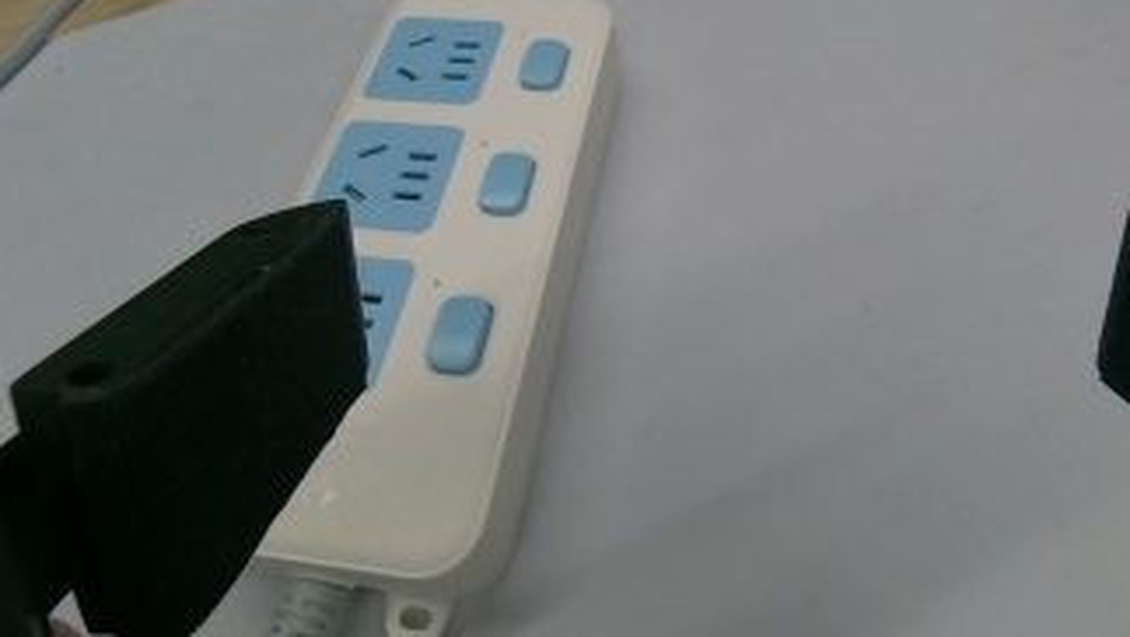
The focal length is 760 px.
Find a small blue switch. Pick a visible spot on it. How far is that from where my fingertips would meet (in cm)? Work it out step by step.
Where the fingertips would meet: at (740, 267), depth ≈ 11.4 cm
Small blue switch: at (467, 313), depth ≈ 17.0 cm
Ahead = object depth - fingertip depth = 17.0 - 11.4 = 5.6 cm
Right of the fingertips ≈ -5.6 cm
Down from the fingertips ≈ 1.4 cm
Total distance = sqrt(ahead^2 + right^2 + down^2) = sqrt(5.6^2 + (-5.6)^2 + 1.4^2) = 8.0 cm
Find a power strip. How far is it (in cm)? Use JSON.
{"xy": [460, 155], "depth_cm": 19.8}
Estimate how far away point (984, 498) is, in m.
0.171
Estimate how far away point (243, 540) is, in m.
0.069
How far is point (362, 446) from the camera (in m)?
0.156
